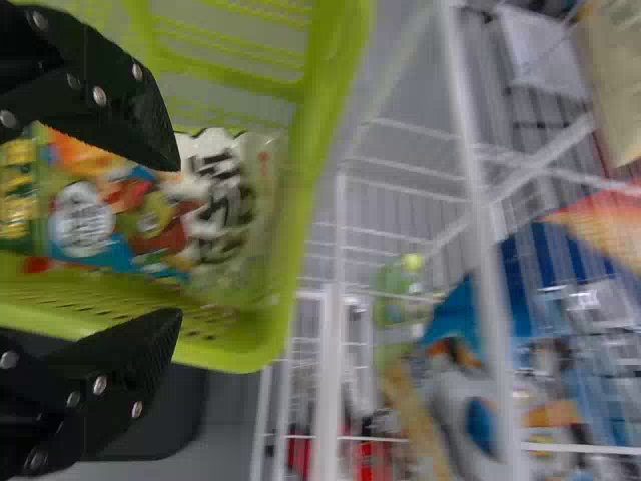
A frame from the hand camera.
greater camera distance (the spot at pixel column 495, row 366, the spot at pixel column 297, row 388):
the spot at pixel column 297, row 388
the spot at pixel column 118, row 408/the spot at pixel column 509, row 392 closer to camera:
the spot at pixel column 118, row 408
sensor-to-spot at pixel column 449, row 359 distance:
14 in
